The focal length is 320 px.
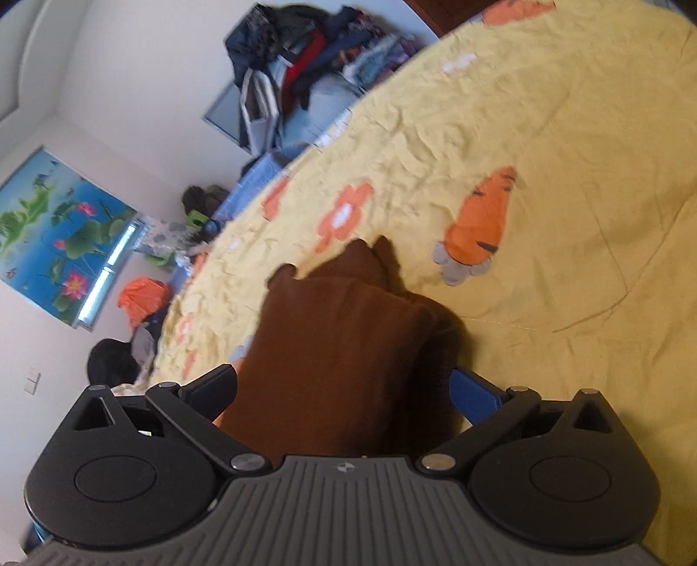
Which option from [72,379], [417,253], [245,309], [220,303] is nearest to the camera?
[417,253]

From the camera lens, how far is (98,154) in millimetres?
2249

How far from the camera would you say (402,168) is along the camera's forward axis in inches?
13.23

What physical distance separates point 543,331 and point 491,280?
0.051 m

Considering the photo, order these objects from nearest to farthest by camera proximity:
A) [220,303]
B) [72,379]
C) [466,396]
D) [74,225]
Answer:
[466,396]
[220,303]
[72,379]
[74,225]

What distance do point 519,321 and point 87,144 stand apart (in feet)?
11.800

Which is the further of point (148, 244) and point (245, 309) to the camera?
point (148, 244)

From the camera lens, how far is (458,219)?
0.773 feet

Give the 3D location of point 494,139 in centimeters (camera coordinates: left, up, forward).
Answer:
(-13.1, 13.6, 24.2)

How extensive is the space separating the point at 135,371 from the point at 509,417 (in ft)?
4.244

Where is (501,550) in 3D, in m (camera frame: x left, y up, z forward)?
(-0.024, -0.039, 0.033)

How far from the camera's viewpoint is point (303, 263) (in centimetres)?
40.7

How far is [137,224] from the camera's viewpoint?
2.426 meters

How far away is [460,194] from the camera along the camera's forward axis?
24.7 centimetres

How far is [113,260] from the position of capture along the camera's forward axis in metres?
2.158

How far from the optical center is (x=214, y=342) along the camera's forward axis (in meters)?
0.530

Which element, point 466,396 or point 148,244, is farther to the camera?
point 148,244

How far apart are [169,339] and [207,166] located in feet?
7.874

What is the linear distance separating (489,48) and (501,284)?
1.200 feet

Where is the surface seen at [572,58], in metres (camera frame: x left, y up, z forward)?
(-0.221, 0.228, 0.194)

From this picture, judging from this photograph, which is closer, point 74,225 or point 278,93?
point 278,93

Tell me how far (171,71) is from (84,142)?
3.999ft

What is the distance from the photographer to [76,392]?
5.225ft
